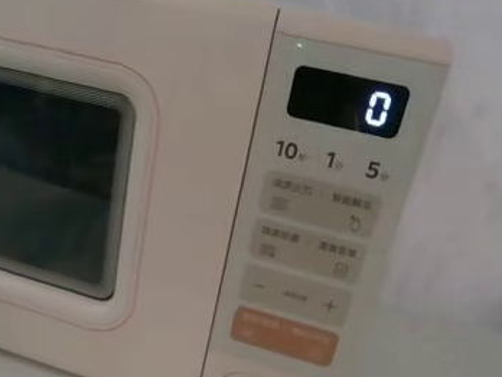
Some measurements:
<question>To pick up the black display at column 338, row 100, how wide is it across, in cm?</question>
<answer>around 2.3 centimeters</answer>
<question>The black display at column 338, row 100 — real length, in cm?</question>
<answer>around 5.1 centimeters</answer>
